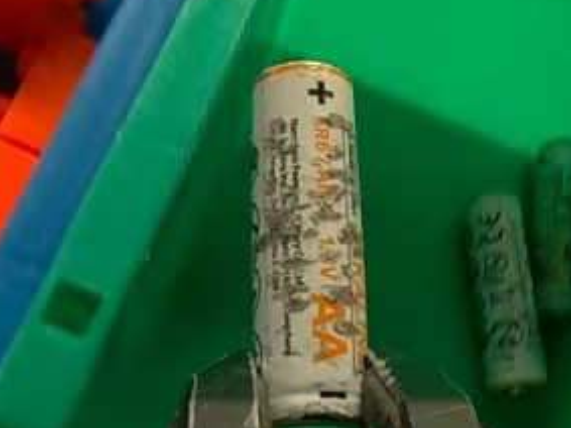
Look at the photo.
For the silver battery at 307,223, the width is 1.4 cm.
